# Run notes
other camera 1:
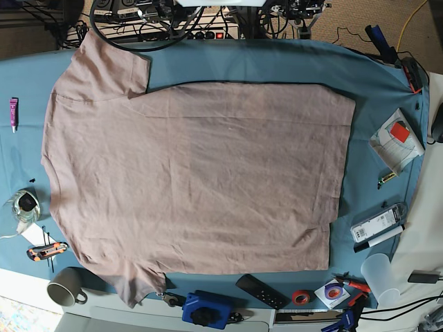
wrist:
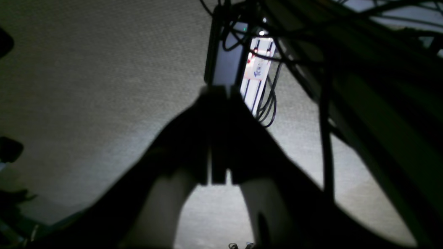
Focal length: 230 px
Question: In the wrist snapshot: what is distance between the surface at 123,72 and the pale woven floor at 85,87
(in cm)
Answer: The actual distance between the surface at 123,72 and the pale woven floor at 85,87 is close to 13.2 centimetres.

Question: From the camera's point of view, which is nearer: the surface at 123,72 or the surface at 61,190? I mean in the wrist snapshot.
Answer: Checking the surface at 123,72 against the surface at 61,190, the one with less depth is the surface at 123,72.

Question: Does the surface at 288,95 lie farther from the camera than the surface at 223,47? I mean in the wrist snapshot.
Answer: Yes.

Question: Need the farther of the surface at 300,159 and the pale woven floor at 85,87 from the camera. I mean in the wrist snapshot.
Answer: Out of the surface at 300,159 and the pale woven floor at 85,87, the one further from the camera is the surface at 300,159.

